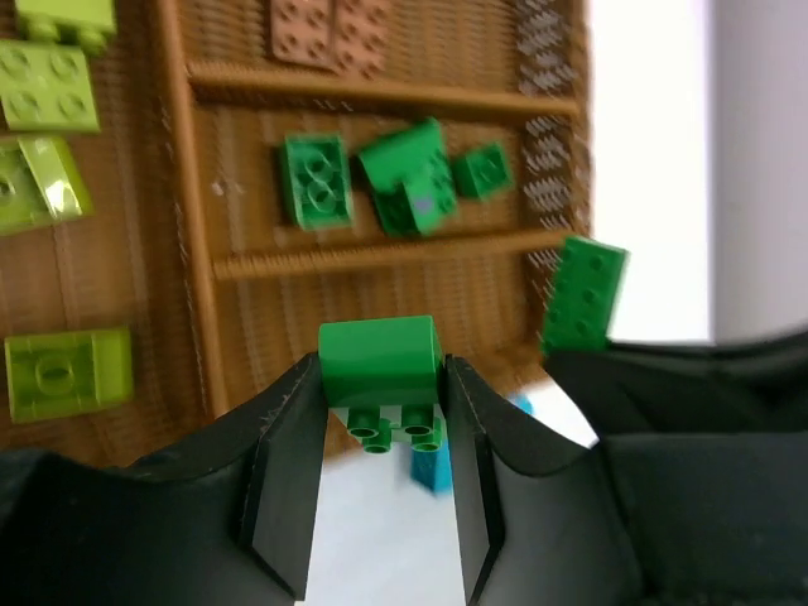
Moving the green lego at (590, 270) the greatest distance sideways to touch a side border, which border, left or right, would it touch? left
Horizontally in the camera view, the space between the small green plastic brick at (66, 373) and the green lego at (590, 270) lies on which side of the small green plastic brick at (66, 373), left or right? right
